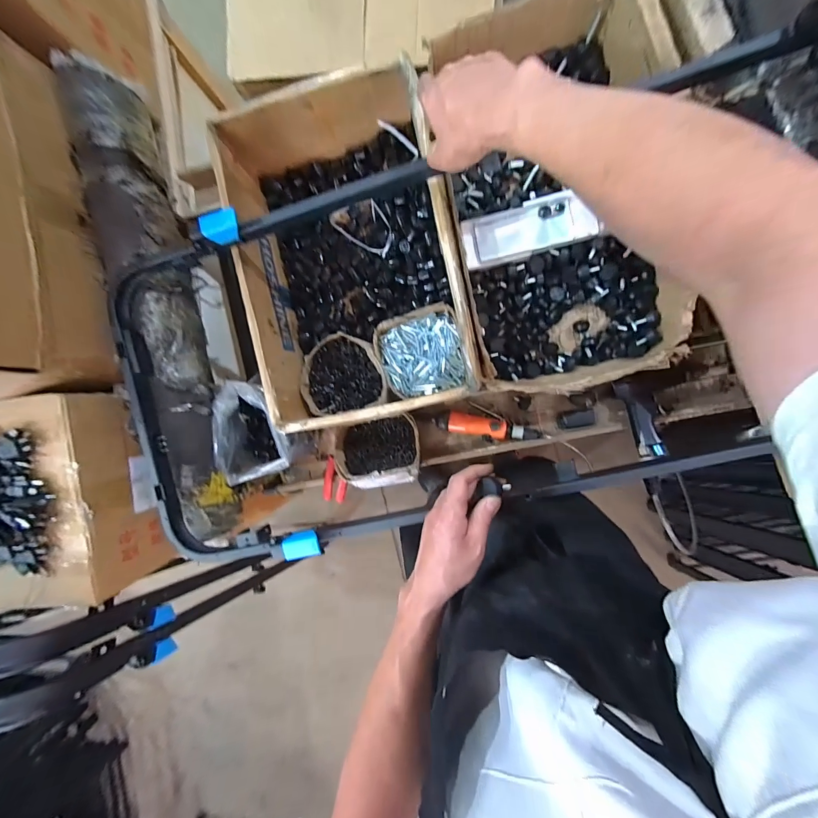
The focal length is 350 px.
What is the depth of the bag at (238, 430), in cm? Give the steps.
Endpoints: (241, 381), (241, 484)
Real size ≈ 19.6 cm
Size in the image = 484 - 381 = 103 px
Depth = focal length · real size / size in the image = 350 · 19.6 / 103 = 66.6 cm
